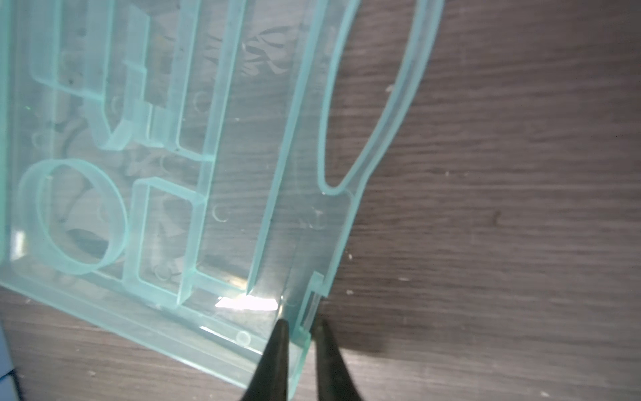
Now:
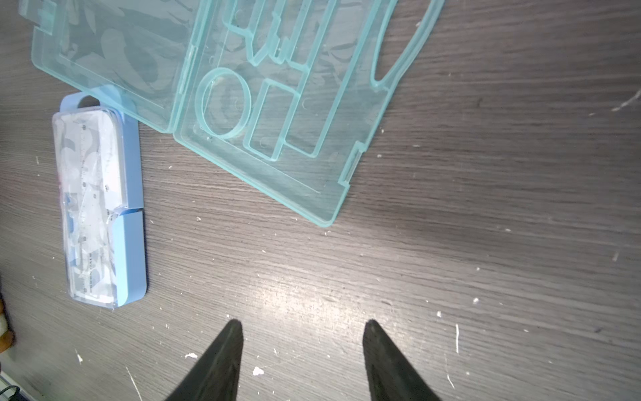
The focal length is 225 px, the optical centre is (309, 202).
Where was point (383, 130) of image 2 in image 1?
[351, 256]
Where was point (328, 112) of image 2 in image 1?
[259, 227]
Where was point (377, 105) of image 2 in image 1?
[338, 219]
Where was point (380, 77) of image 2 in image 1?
[337, 174]
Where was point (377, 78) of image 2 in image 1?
[330, 176]
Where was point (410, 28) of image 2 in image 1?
[376, 94]
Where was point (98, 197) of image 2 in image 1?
out of view
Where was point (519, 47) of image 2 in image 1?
[556, 133]
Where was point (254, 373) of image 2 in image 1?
out of view
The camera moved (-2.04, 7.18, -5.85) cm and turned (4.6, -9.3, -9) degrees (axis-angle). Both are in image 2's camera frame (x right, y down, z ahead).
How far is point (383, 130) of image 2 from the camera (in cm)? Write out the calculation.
In image 1: (351, 256)
Lens distortion: small
Without the rotation = (351, 256) rotated by (-4.6, 9.3, 9) degrees = (380, 288)
Parallax in y = 288 - 130 = 158 px
Pixels from centre = 288 - 202 = 86 px
Depth = (focal length · move down - pixels from centre · move ahead) / parallax = (225 · 7.18 - 86 · (-5.85)) / 158 = (1615.5 - (-503.1)) / 158 = 2118.6 / 158 = 13.4 cm
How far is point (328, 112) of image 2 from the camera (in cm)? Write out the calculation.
In image 1: (259, 227)
Lens distortion: small
Without the rotation = (259, 227) rotated by (-4.6, 9.3, 9) degrees = (291, 239)
Parallax in y = 239 - 112 = 127 px
Pixels from centre = 239 - 202 = 37 px
Depth = (focal length · move down - pixels from centre · move ahead) / parallax = (225 · 7.18 - 37 · (-5.85)) / 127 = (1615.5 - (-216.45)) / 127 = 1831.95 / 127 = 14.4 cm
